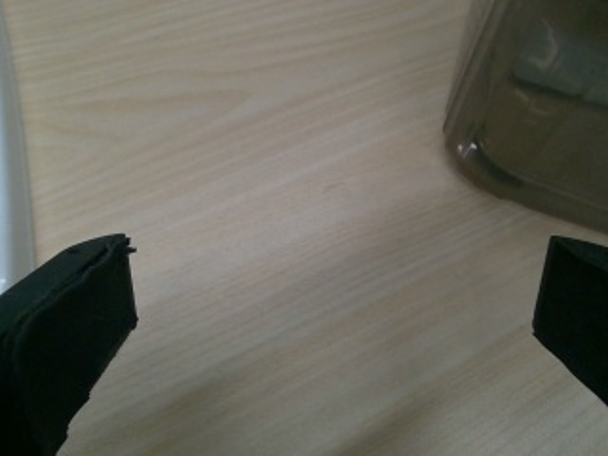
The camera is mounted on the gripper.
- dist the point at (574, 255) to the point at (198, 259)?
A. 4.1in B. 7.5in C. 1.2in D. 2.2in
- A
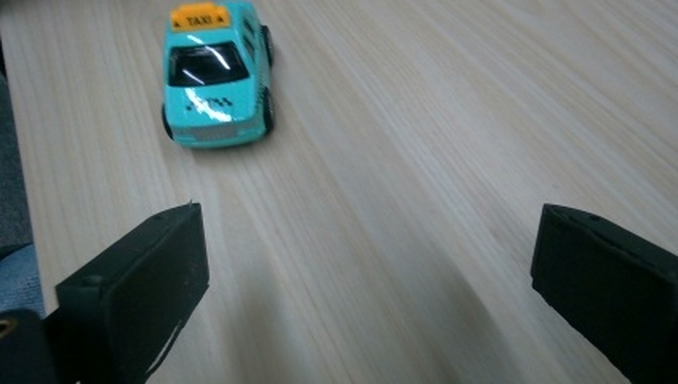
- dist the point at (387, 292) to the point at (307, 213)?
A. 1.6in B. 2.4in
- A
